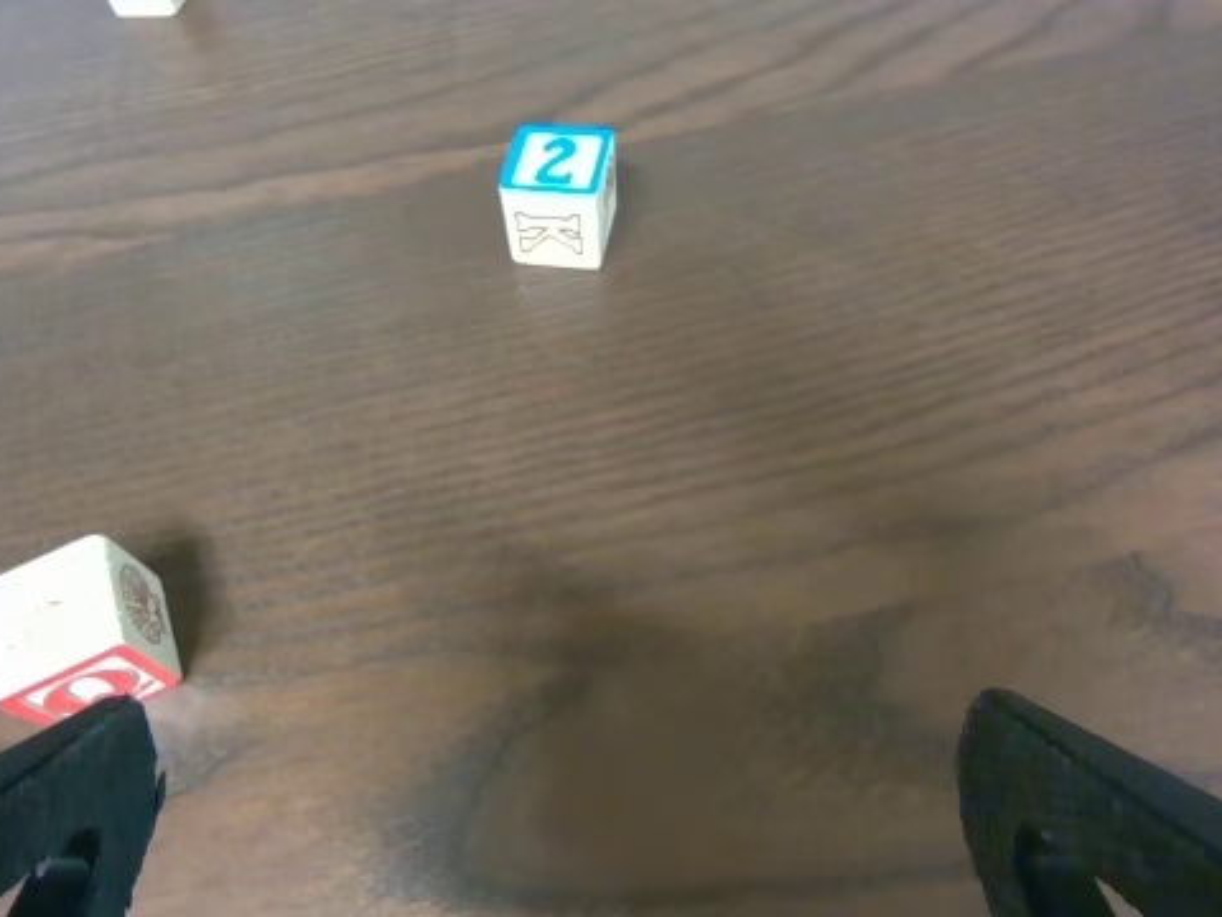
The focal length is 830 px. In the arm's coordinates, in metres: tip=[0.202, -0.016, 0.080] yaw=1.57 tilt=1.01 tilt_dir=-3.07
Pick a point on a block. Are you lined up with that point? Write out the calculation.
Block: at (80, 648)
Going straight down, the gripper lands at: (596, 861)
Offset right in the image ≈ -0.109 m
Offset up in the image ≈ 0.038 m
Image right, in the arm's axes = (cos(yaw), sin(yaw)) = (cos(1.57), sin(1.57)) = (0.001, 1.000)
Image up, in the arm's axes = (-sin(yaw), cos(yaw)) = (-1.000, 0.001)
Move = offset right · image right + offset up · image up = -0.109 · (0.001, 1.000) + 0.038 · (-1.000, 0.001) = (-0.038, -0.109) m
New position = tip + move = (0.202, -0.016) + (-0.038, -0.109) = (0.164, -0.125) m
Distance to move = √((-0.038)² + (-0.109)²) = 0.115 m
Lined up (within 0.02 m)? 0.115 ≥ 0.02, so no
